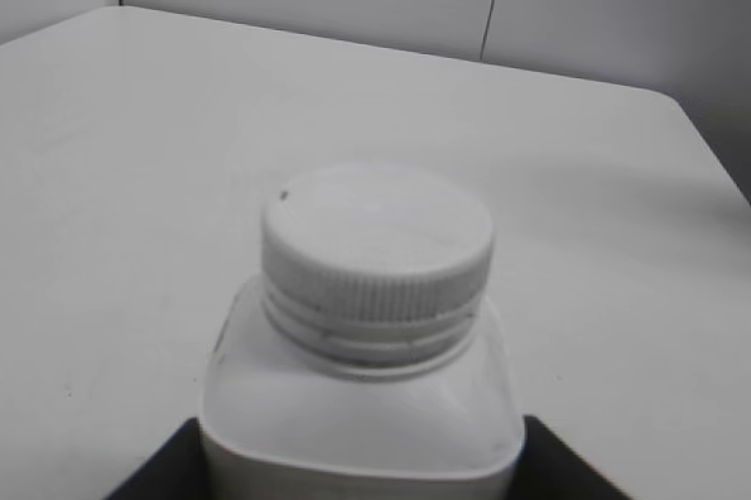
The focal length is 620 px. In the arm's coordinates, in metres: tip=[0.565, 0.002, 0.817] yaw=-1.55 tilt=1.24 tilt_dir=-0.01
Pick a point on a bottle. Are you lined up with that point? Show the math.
Bottle: at (360, 431)
Where the gripper would land if lowered vertically: (361, 465)
Error right in the image: about -0.002 m
Error up in the image: about -0.009 m (measured parallel to the ground, though from here the point appears above the landing spot)
Image right, in the arm's axes = (cos(yaw), sin(yaw)) = (cos(-1.55), sin(-1.55)) = (0.021, -1.000)
Image up, in the arm's axes = (-sin(yaw), cos(yaw)) = (1.000, 0.021)
Move = error right * image right + error up * image up = -0.002 * (0.021, -1.000) + (-0.009) * (1.000, 0.021) = (-0.009, 0.002) m
New position = tip + move = (0.565, 0.002) + (-0.009, 0.002) = (0.556, 0.004) m
Length of the move = sqrt((-0.009)^2 + 0.002^2) = 0.009 m
Lined up (within 0.02 m)? 0.009 < 0.02, so yes
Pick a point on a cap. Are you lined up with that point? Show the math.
Cap: at (379, 259)
Where the gripper would land if lowered vertically: (361, 465)
Error right in the image: about -0.002 m
Error up in the image: about 0.007 m
Image right, in the arm's axes = (cos(yaw), sin(yaw)) = (cos(-1.55), sin(-1.55)) = (0.021, -1.000)
Image up, in the arm's axes = (-sin(yaw), cos(yaw)) = (1.000, 0.021)
Move = error right * image right + error up * image up = -0.002 * (0.021, -1.000) + 0.007 * (1.000, 0.021) = (0.007, 0.002) m
New position = tip + move = (0.565, 0.002) + (0.007, 0.002) = (0.572, 0.004) m
Length of the move = sqrt(0.007^2 + 0.002^2) = 0.007 m
Lined up (within 0.02 m)? 0.007 < 0.02, so yes
